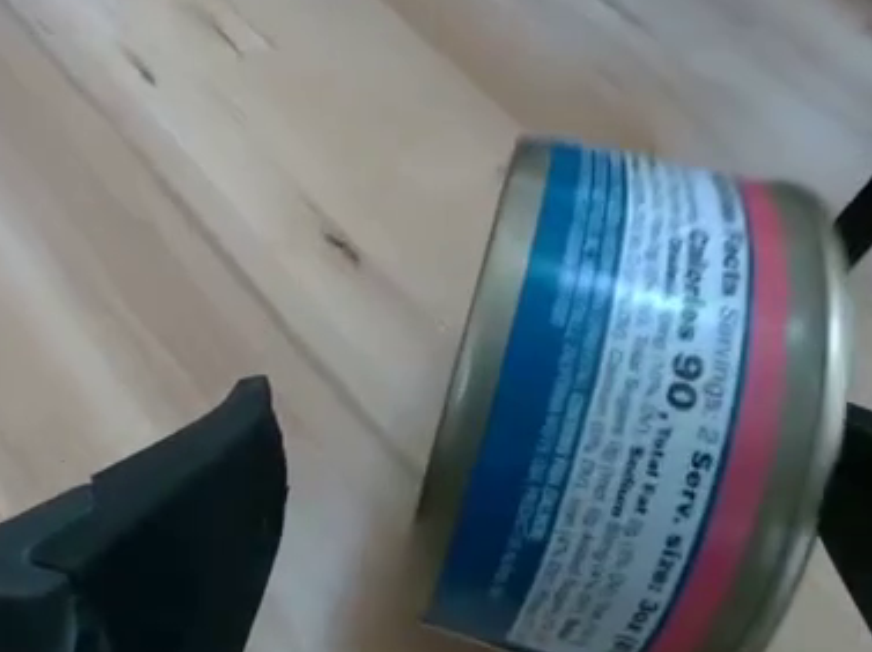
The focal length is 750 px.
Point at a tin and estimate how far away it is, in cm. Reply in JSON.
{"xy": [639, 435], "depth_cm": 8.3}
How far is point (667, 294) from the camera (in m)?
0.087
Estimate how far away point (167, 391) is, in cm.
15.4
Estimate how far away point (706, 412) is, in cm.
8.3
